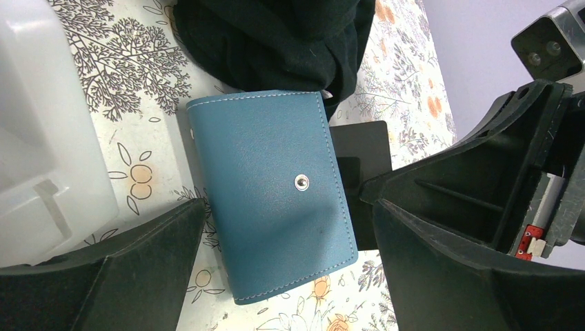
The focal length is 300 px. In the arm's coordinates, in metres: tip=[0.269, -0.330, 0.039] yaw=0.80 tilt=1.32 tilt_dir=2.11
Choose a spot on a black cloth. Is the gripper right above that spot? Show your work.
Black cloth: pixel (269, 44)
Going straight down, the gripper lands at: (284, 206)
Error right in the image ~ -0.032 m
Error up in the image ~ 0.070 m
Image right, in the arm's axes = (cos(yaw), sin(yaw)) = (cos(0.80), sin(0.80)) = (0.697, 0.717)
Image up, in the arm's axes = (-sin(yaw), cos(yaw)) = (-0.717, 0.697)
Move = error right * image right + error up * image up = -0.032 * (0.697, 0.717) + 0.070 * (-0.717, 0.697) = (-0.072, 0.026) m
Goal = tip + move = (0.269, -0.330) + (-0.072, 0.026) = (0.197, -0.304) m
Distance to move = sqrt((-0.072)**2 + 0.026**2) = 0.077 m
Lined up (within 0.02 m)? 0.077 >= 0.02, so no
